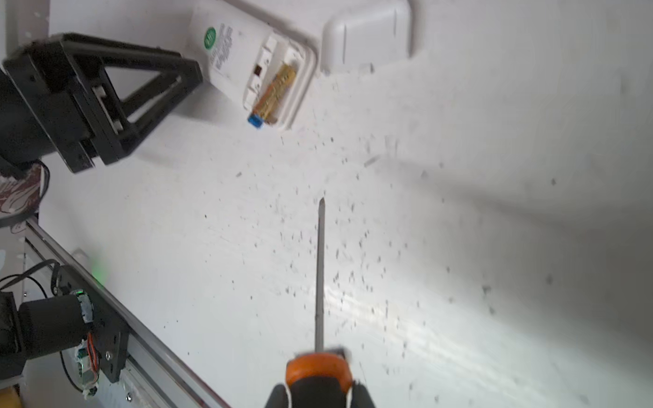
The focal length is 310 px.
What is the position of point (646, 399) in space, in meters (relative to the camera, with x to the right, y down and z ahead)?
(0.122, 0.070, 0.120)

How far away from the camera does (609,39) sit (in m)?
0.129

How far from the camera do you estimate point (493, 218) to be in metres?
0.150

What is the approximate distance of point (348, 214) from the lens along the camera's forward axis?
19.3 centimetres

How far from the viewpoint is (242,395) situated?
0.243m

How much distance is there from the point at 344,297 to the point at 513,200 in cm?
10.4

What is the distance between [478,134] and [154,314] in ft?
1.083

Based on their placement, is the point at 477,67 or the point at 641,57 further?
the point at 477,67

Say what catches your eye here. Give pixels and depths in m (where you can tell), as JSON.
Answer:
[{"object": "orange-and-black screwdriver", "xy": [320, 275]}, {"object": "table", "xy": [505, 235], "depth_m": 0.147}]

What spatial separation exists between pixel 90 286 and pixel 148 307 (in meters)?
0.142

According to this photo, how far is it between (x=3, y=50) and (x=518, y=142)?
278 mm

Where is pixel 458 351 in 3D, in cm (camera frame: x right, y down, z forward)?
(6.6, 7.0, 15.7)

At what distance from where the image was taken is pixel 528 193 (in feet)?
0.467

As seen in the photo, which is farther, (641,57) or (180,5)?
(180,5)

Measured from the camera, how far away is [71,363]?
0.424m

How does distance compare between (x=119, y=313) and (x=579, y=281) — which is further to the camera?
(x=119, y=313)

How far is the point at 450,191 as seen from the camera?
0.526ft

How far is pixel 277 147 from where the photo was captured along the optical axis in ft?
0.740
